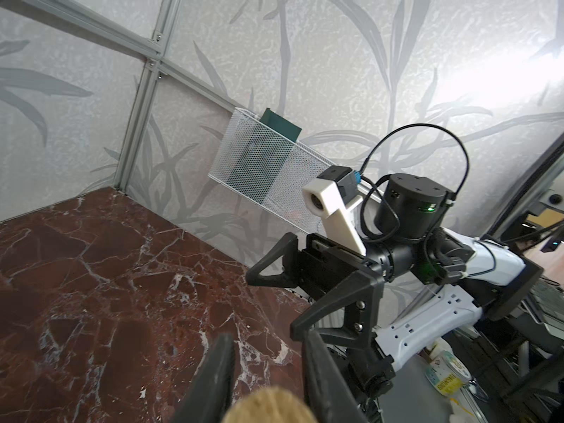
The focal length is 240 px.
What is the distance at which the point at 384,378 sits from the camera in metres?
0.469

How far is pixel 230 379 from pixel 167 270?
0.557m

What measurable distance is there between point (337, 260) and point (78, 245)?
544 mm

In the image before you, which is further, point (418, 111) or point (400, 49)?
point (418, 111)

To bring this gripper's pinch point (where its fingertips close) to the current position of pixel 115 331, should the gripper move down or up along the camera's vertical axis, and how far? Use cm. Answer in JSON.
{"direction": "down", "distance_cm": 14.3}

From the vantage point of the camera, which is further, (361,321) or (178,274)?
(178,274)

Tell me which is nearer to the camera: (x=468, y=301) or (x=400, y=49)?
(x=468, y=301)

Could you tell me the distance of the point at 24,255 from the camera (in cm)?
40.8

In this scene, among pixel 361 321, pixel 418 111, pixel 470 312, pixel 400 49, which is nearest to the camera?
pixel 361 321

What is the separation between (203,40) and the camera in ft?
2.060

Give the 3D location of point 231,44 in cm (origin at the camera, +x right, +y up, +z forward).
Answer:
(-13.7, 42.1, 62.8)

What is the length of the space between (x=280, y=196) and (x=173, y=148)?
37.5 centimetres

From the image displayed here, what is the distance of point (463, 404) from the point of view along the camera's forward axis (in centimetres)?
76.3

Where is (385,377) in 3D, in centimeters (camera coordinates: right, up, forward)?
(19.7, -29.9, 46.9)

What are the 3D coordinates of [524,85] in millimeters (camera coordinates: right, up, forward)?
(604, 295, 626)

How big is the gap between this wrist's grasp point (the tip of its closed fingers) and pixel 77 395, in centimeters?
39.1

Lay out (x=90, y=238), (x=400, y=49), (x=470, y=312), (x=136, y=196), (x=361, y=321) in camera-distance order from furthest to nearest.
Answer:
(x=136, y=196) → (x=400, y=49) → (x=90, y=238) → (x=470, y=312) → (x=361, y=321)

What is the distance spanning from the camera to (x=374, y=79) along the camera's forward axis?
2.093 ft

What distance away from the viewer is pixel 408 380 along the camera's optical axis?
71.6 cm

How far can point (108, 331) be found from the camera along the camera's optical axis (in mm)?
387

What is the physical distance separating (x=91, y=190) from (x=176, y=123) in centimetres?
30.5

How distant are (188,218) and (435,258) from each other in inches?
27.77

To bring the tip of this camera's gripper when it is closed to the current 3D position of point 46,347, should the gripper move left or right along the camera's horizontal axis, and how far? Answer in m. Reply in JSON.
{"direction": "left", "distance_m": 0.338}

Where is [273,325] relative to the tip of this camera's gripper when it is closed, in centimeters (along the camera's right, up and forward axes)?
(-2.0, -21.8, 50.0)

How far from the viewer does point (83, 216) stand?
0.546m

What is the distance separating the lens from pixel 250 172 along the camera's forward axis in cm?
62.9

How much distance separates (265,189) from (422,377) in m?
0.735
